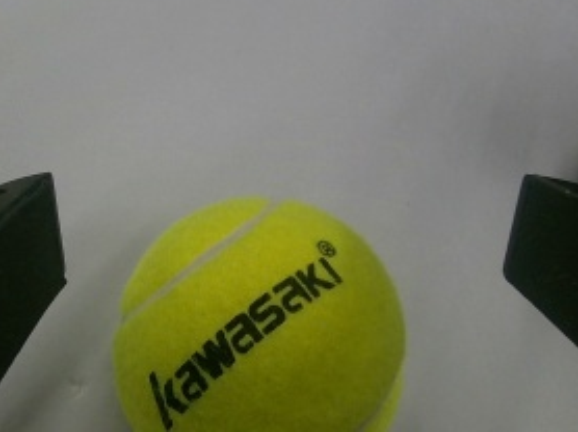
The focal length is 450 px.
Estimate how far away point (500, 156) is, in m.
0.21
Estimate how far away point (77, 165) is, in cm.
15.1
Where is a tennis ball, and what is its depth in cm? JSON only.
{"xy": [260, 337], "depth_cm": 7.6}
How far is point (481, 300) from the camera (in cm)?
17.4
